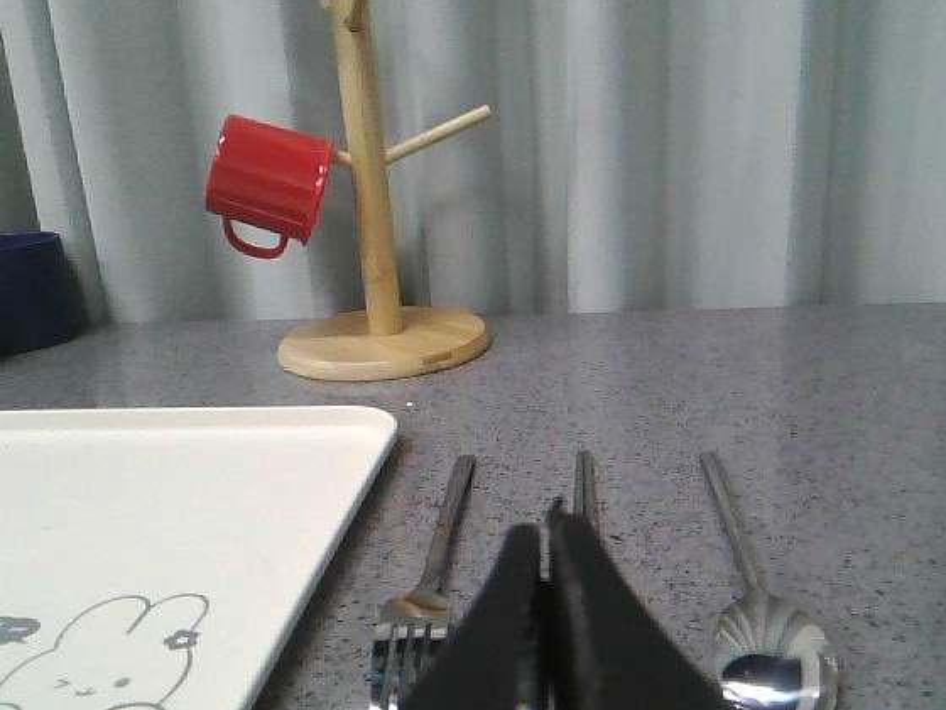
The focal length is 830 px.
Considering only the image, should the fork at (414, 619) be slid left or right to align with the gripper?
Right.

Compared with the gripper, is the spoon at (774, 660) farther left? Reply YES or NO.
NO.

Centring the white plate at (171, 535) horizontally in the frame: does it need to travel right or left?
Right.

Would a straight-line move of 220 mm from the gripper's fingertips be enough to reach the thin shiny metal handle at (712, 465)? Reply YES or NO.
NO.

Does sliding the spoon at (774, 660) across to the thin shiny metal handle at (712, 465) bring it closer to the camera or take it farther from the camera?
Farther.

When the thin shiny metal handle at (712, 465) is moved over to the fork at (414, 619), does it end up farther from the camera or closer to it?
Closer.

